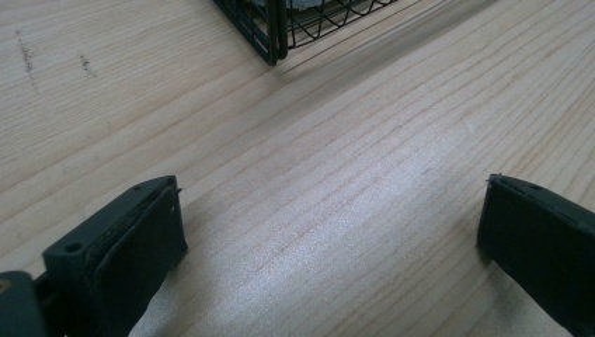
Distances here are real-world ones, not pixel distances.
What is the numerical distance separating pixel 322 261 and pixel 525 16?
5.97 inches

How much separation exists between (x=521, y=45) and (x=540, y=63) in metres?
0.012

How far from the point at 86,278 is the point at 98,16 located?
0.147 m

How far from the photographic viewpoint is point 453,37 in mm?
139

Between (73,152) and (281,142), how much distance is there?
0.260 feet

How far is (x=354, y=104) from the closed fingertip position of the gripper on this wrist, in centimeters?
3.7

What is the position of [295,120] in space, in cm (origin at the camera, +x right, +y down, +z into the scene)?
(-0.1, -1.9, 12.1)

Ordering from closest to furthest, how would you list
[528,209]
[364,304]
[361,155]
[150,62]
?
[528,209] < [364,304] < [361,155] < [150,62]

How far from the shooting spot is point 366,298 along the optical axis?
0.092 metres

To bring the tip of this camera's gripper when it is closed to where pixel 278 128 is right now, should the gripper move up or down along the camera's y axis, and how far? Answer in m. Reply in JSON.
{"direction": "up", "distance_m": 0.023}

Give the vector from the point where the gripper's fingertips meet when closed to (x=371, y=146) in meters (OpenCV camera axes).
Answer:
(0.018, -0.016, 0.001)

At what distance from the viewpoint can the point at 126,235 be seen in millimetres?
63

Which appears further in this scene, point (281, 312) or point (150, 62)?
point (150, 62)

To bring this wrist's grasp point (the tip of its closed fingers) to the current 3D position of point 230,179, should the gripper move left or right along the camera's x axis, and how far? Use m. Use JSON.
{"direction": "left", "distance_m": 0.034}

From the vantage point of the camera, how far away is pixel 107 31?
14.4cm

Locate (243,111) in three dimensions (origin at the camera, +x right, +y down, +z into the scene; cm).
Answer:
(-2.2, -2.3, 12.3)

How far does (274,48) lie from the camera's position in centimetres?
11.4

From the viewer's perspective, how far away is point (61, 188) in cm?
10.9

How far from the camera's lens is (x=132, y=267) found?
6.6 centimetres

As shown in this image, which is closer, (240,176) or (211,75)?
(240,176)

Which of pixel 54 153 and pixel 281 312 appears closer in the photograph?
pixel 281 312

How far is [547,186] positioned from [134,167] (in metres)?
0.149

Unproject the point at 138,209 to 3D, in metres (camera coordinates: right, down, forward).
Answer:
(-0.036, 0.009, 0.068)

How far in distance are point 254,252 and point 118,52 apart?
0.112 metres

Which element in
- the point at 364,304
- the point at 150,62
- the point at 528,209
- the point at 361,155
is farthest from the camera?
the point at 150,62

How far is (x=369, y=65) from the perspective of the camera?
13.3cm

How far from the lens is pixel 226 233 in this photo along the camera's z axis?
0.332 ft
